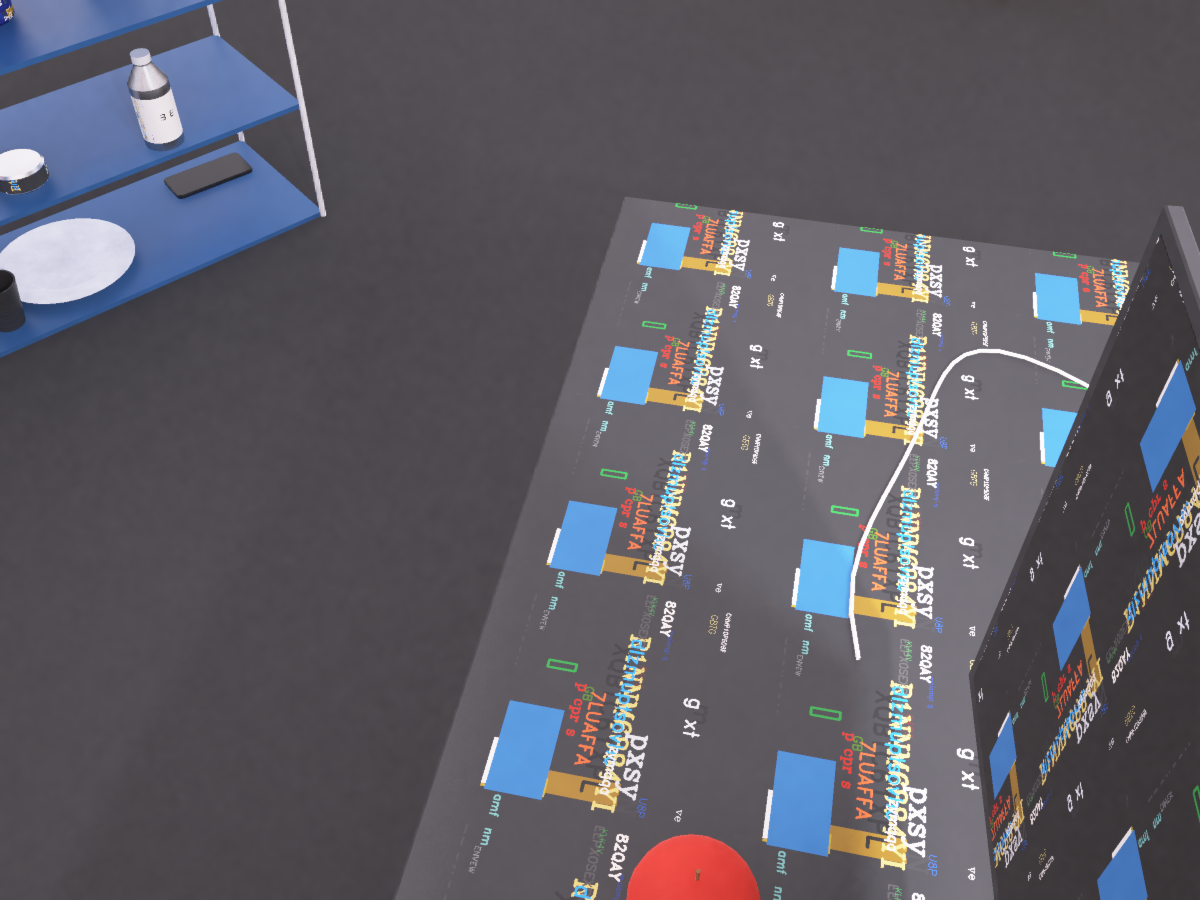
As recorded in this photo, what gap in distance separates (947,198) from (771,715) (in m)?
1.75

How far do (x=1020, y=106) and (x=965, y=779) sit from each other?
2.11 metres

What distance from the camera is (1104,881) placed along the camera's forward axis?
51.4 centimetres

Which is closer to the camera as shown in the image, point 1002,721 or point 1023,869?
point 1023,869

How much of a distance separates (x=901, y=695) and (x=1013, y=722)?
0.20 metres

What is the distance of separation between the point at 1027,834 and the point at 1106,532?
17.8 centimetres

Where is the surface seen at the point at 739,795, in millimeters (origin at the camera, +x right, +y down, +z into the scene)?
(92, 228, 808)

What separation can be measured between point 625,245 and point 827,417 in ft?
0.95

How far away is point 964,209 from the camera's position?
2340mm

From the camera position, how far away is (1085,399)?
59.2 centimetres

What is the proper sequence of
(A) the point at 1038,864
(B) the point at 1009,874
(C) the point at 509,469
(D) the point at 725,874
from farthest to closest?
(C) the point at 509,469 → (D) the point at 725,874 → (B) the point at 1009,874 → (A) the point at 1038,864

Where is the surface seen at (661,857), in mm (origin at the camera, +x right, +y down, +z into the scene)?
(36, 236, 709)

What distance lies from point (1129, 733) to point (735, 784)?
0.35 m

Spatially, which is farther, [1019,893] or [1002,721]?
[1002,721]

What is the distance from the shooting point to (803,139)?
8.200 feet

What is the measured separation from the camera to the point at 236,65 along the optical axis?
7.300ft

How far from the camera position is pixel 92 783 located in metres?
1.52

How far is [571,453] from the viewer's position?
1.02 m

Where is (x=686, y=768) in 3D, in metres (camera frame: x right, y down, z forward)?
(0.058, 0.214, 0.821)

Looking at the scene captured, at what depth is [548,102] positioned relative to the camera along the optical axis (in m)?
2.59

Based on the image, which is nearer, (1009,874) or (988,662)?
(1009,874)

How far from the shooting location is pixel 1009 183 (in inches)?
94.44

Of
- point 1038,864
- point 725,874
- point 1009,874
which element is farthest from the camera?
point 725,874
